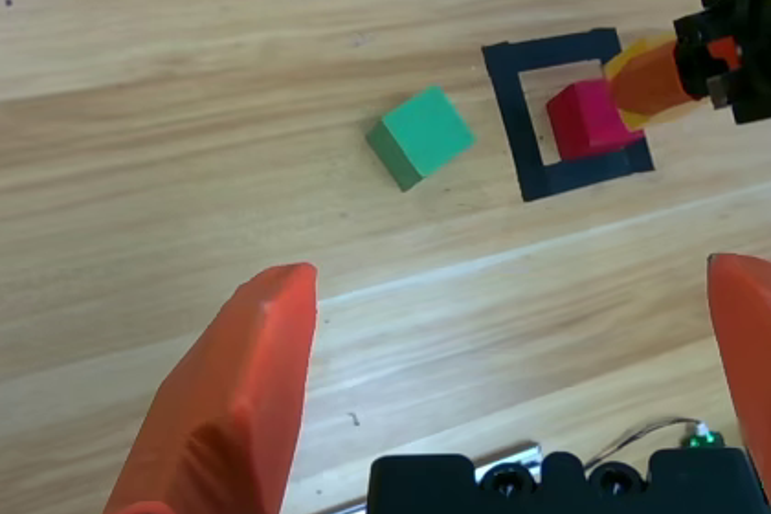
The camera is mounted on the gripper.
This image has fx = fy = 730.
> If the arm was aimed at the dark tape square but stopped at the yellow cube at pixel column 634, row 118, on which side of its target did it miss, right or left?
right
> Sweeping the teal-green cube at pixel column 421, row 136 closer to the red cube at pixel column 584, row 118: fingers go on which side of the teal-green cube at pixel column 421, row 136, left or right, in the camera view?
left
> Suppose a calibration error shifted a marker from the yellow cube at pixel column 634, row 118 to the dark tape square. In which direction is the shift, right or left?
left
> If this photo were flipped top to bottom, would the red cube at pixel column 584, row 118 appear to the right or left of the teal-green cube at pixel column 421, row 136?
right
